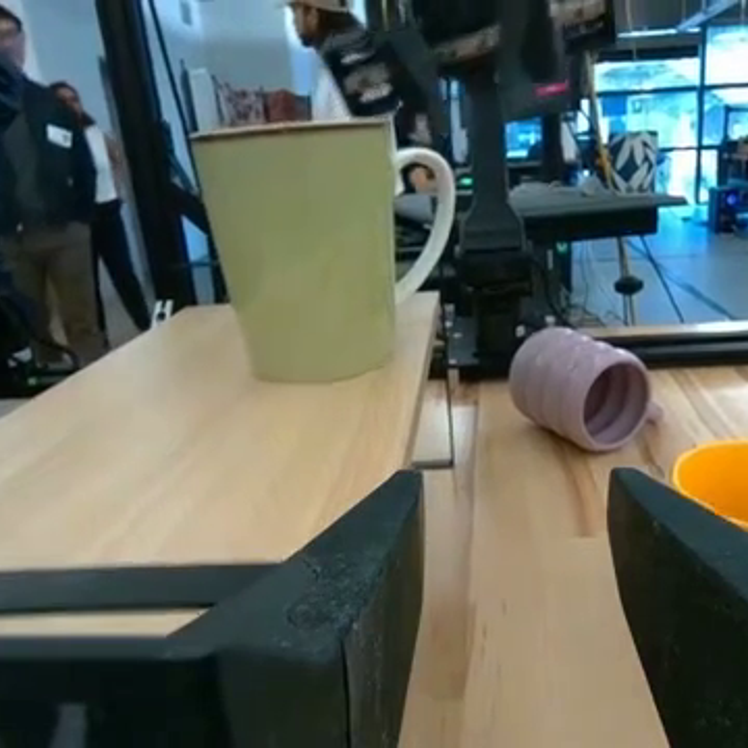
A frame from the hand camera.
Edge to edge, how wide is the lavender mug? Give it in millimetres. -> 86 millimeters
Nearer to camera: the lavender mug, or the handle? -> the handle
Need the lavender mug's length. Give it in millimetres. -> 126 millimeters
